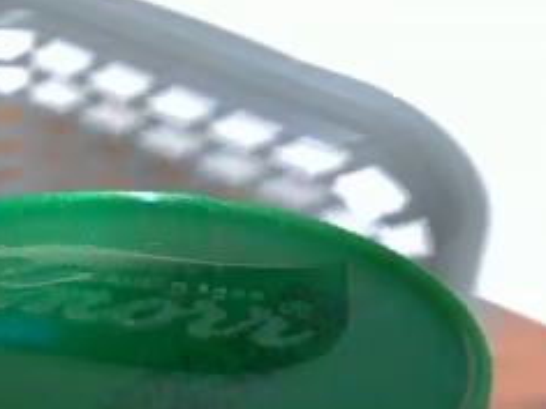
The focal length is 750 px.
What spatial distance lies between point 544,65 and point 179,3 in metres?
0.269

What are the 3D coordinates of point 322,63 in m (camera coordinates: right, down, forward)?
(0.035, -0.108, 0.599)

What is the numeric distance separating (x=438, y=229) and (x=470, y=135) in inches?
11.47

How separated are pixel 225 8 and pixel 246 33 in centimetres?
2.6

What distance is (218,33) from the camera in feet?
1.163

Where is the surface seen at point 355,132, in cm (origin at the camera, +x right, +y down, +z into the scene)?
(3.3, -3.1, 34.3)

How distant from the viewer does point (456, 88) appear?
580 mm

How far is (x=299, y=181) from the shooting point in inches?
14.50

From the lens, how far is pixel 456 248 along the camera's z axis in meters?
0.312

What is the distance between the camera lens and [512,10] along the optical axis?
0.539 meters

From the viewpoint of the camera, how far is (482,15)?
54.6 centimetres

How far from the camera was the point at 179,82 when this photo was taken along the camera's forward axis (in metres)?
0.360

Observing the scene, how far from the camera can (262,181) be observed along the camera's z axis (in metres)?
0.377

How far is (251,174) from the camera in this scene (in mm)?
376

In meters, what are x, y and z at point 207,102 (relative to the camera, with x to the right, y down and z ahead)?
(-0.032, -0.048, 0.362)

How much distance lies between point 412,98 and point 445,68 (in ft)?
0.108

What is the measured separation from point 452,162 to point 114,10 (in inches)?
6.56
